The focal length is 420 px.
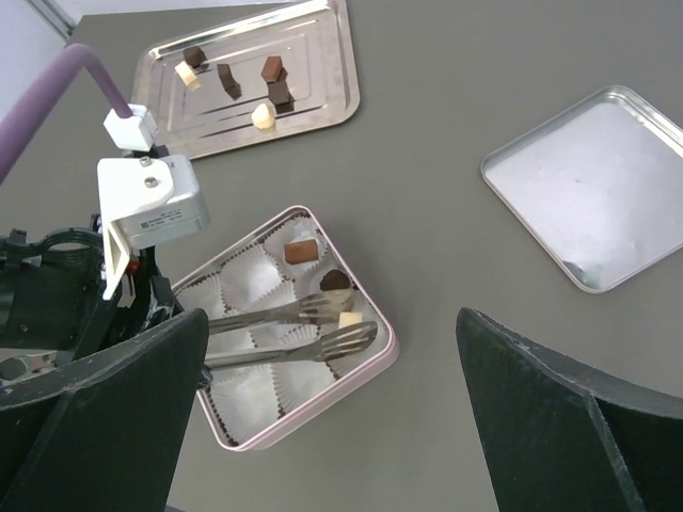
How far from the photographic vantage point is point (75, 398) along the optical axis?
0.243ft

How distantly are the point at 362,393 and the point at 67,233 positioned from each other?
0.28 m

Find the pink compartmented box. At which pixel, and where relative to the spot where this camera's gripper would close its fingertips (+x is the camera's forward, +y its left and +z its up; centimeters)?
(319, 400), offset (21.6, 1.5, -10.3)

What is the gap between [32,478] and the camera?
6.4cm

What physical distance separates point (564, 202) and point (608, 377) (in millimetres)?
393

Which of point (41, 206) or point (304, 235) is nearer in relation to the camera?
point (304, 235)

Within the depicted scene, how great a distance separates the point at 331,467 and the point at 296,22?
613mm

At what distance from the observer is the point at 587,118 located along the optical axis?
460 mm

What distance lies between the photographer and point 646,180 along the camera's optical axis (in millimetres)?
417

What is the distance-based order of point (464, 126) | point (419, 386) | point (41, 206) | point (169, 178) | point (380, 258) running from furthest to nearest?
1. point (41, 206)
2. point (464, 126)
3. point (380, 258)
4. point (419, 386)
5. point (169, 178)

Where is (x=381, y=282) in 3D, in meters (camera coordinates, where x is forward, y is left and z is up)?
(0.441, -0.042, -0.024)

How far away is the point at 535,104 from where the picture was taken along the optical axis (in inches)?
18.99

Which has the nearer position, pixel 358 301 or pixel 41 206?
pixel 358 301

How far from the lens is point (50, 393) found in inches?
2.92

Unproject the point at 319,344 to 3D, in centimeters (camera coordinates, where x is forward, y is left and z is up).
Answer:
(39.3, 2.1, -7.9)

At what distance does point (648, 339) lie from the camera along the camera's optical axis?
14.26 inches

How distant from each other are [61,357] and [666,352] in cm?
45.2

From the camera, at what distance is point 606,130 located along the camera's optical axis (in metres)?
0.45
